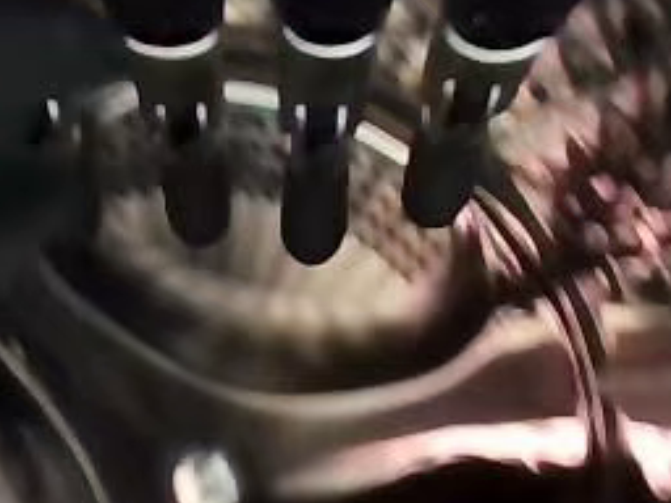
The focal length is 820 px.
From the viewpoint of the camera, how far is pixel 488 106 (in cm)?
13.1

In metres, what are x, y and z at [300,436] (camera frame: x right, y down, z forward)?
(-0.018, 0.103, 0.457)

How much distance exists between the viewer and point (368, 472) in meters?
0.458

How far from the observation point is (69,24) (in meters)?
0.065

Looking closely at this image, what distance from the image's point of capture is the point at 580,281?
1.567ft

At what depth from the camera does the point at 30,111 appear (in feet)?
0.224

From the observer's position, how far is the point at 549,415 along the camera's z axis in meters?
0.492

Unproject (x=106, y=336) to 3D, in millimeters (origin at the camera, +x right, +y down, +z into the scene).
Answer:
(-127, 46, 451)

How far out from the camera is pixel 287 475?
44.7 centimetres

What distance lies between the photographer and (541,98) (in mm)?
452

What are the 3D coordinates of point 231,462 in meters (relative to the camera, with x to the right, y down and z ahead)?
(-0.055, 0.115, 0.443)

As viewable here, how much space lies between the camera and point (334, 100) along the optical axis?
135 mm
